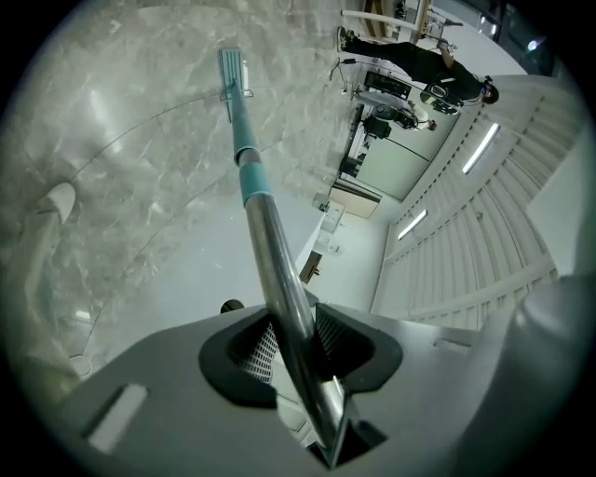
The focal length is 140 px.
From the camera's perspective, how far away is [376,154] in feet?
12.218

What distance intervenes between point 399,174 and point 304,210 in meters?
4.918

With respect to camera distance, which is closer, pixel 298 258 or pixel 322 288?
pixel 298 258

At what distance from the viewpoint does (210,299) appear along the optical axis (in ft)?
1.692

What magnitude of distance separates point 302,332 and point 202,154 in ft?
2.491

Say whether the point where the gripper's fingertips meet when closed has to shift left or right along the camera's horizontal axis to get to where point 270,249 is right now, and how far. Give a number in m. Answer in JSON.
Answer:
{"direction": "left", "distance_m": 0.029}

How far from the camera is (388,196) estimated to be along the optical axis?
14.735 ft

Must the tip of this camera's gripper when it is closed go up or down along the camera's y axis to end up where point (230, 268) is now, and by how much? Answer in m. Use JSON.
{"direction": "down", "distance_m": 0.091}

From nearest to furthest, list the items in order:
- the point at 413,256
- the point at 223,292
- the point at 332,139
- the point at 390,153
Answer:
the point at 223,292, the point at 332,139, the point at 413,256, the point at 390,153

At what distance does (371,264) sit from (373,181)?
9.504 ft

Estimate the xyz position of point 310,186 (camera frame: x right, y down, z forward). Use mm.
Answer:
(218, -883, 2364)

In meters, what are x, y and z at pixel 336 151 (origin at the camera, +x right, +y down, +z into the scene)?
(0.884, -1.974, 2.871)

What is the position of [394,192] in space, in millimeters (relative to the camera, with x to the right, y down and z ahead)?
(3502, -1637, 4404)

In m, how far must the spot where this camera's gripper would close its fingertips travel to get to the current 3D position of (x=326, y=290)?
3.999

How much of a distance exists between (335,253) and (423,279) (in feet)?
8.110

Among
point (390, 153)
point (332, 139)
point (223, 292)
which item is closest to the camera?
point (223, 292)

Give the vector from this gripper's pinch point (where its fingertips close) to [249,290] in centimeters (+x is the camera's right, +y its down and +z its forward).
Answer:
(-21.6, 17.2, 44.8)

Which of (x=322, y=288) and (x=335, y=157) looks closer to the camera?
(x=335, y=157)

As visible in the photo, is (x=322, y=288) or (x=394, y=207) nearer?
(x=322, y=288)

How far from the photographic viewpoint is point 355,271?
4.091 m

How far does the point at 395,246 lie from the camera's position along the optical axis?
4.105 metres

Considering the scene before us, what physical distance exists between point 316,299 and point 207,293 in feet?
9.987

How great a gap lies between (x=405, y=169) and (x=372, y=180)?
1169 mm

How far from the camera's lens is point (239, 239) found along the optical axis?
0.677m

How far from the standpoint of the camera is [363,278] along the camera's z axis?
4.003 m

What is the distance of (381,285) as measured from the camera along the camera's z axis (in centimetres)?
374.9

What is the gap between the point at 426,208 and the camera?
10.763ft
